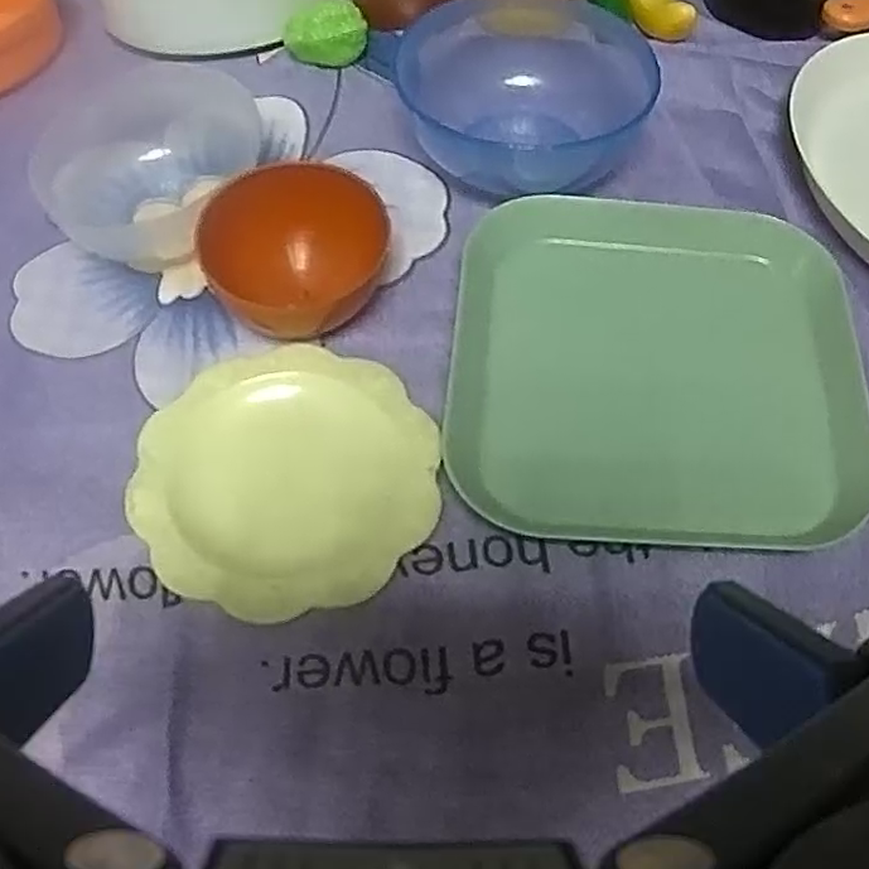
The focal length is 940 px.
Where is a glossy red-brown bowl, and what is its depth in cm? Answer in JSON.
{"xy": [290, 241], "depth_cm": 32.7}
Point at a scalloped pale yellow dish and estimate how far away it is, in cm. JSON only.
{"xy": [284, 486], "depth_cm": 28.4}
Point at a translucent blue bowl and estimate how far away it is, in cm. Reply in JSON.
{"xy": [529, 93], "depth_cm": 39.7}
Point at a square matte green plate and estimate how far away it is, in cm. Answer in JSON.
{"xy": [655, 372], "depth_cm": 30.6}
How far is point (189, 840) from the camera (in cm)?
22.4
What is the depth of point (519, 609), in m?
0.259
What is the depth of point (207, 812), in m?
0.227
